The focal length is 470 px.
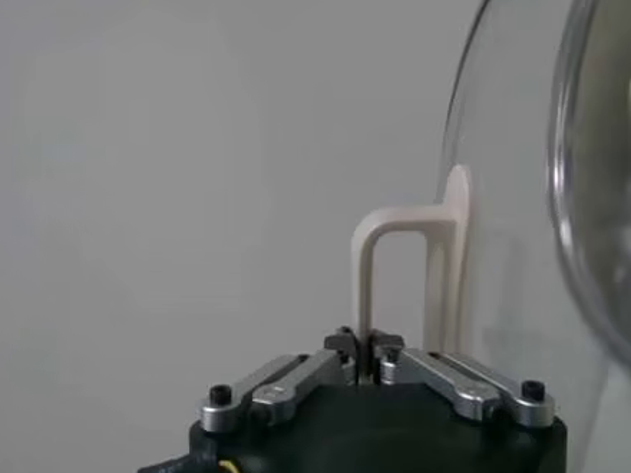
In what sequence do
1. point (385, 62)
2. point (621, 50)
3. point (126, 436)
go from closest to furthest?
point (621, 50) → point (385, 62) → point (126, 436)

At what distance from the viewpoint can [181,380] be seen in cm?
65.2

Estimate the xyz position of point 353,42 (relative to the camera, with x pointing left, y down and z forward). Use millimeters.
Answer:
(-42, -211, 506)

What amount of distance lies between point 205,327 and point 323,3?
41.7cm

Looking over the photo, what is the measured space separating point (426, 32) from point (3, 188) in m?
0.54

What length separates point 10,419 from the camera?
69.1 centimetres

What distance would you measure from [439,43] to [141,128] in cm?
35.2

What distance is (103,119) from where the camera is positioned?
557 mm

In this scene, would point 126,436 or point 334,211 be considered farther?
point 126,436

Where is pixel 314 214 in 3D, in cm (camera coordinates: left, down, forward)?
(0.0, -2.7, 56.6)

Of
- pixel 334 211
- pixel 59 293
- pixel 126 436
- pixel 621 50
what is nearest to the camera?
pixel 621 50

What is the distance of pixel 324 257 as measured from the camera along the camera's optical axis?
1.908ft

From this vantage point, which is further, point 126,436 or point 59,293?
point 126,436

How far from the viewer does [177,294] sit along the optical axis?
615 millimetres

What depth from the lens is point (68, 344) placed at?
2.127 feet

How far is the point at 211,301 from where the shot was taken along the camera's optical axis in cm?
61.4

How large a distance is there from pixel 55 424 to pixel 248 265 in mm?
383

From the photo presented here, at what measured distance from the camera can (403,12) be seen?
1.616 feet

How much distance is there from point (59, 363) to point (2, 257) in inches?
6.31

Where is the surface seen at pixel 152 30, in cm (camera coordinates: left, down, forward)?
(17.9, -22.7, 52.3)

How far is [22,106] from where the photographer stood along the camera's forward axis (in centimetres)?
56.2

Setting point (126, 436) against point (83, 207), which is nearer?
point (83, 207)

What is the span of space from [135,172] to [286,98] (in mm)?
203
